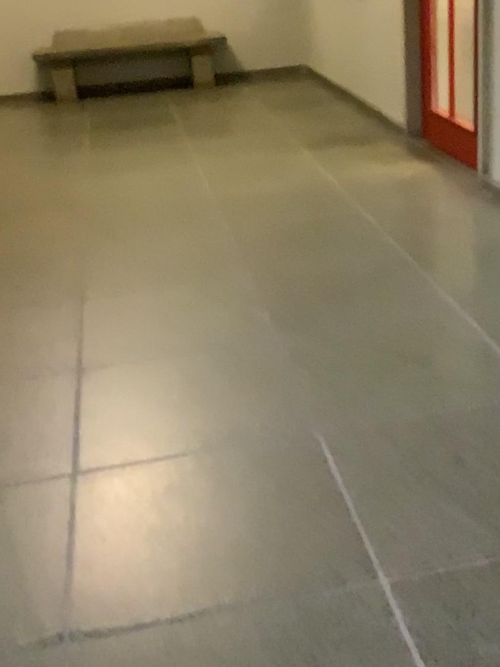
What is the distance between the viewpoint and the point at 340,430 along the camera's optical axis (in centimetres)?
278

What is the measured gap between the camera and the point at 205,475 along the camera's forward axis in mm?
2632

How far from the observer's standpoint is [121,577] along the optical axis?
228 cm

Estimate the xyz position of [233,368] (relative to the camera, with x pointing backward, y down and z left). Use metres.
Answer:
(-3.20, 0.11, 0.06)

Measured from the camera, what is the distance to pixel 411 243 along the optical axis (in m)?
4.20

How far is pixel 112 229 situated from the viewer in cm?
472

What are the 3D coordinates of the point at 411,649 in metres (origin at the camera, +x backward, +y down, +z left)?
(-1.97, 0.63, -0.32)

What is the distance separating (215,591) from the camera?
2202 mm

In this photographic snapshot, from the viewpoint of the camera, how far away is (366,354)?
126 inches

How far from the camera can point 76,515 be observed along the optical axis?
99.2 inches

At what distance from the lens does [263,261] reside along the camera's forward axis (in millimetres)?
4124

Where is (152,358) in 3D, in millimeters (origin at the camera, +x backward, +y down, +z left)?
(-3318, 85, 332)
